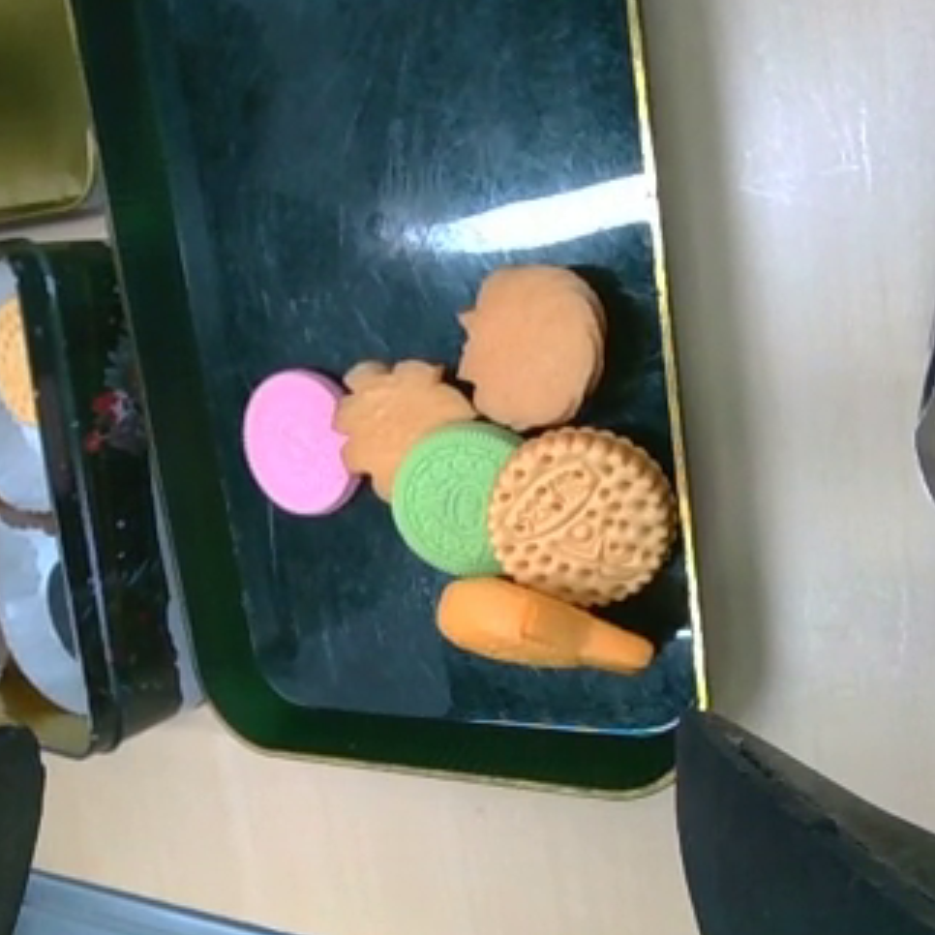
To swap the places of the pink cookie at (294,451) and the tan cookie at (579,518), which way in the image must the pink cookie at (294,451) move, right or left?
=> Right.
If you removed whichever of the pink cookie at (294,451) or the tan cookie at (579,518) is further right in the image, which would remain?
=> The pink cookie.
